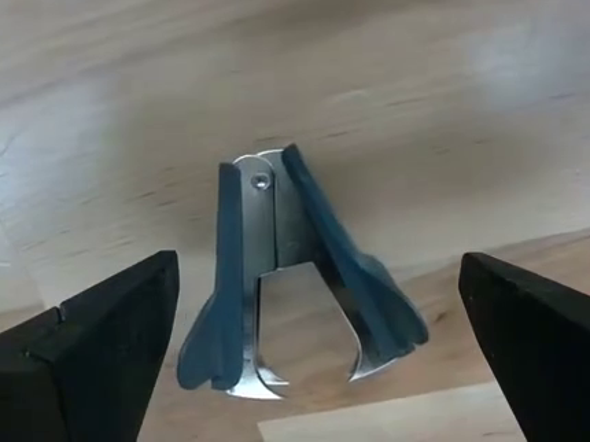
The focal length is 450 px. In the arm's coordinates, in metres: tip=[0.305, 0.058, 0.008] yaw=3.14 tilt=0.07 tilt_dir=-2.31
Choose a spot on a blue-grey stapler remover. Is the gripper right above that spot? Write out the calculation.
Blue-grey stapler remover: at (281, 231)
Going straight down, the gripper lands at: (318, 276)
Gap right in the picture ≈ -0.009 m
Gap up in the picture ≈ 0.014 m
Picture right, in the arm's axes = (cos(yaw), sin(yaw)) = (cos(3.14), sin(3.14)) = (-1.000, 0.002)
Picture up, in the arm's axes = (-sin(yaw), cos(yaw)) = (-0.002, -1.000)
Move = gap right × picture right + gap up × picture up = -0.009 × (-1.000, 0.002) + 0.014 × (-0.002, -1.000) = (0.009, -0.014) m
Goal = tip + move = (0.305, 0.058) + (0.009, -0.014) = (0.314, 0.044) m
Distance to move = √(0.009² + (-0.014)²) = 0.017 m
Lined up (within 0.02 m)? 0.017 < 0.02, so yes
